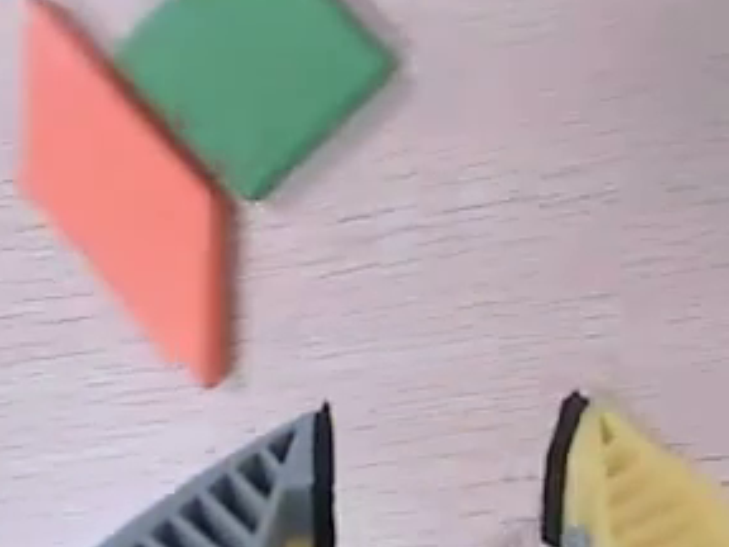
1. Taking 40 centimeters as the threshold, is the orange parallelogram seen at x=127, y=186 beyond it from the camera?
(1) Yes
(2) No
2
2. Give me the depth of pixel x=499, y=457.
(1) 20.5 centimeters
(2) 13.6 centimeters
1
3. depth of pixel x=446, y=424
(1) 11.0 centimeters
(2) 20.6 centimeters
2
